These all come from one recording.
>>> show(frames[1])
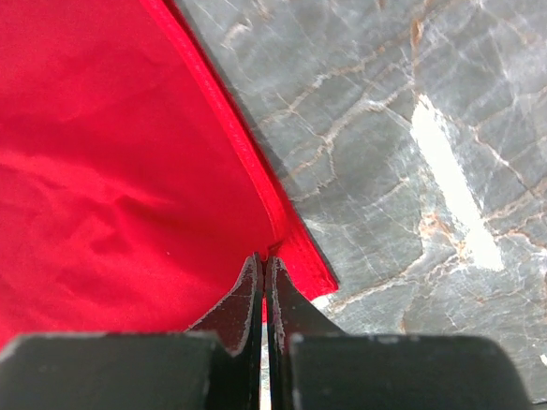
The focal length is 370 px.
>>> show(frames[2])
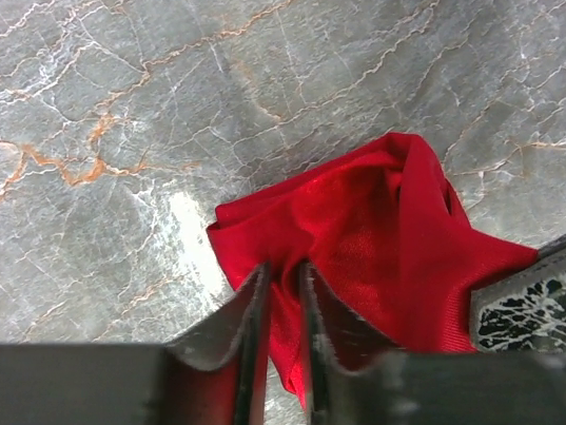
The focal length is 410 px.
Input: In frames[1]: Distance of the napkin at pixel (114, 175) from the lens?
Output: From where the picture was taken, the napkin at pixel (114, 175) is about 0.191 metres away.
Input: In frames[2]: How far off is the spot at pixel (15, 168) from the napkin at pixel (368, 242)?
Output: The direct distance between the napkin at pixel (368, 242) and the spot at pixel (15, 168) works out to 0.133 metres.
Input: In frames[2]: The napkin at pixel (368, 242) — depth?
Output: The napkin at pixel (368, 242) sits 0.148 metres from the camera.
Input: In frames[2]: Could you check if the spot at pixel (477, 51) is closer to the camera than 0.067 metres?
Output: no
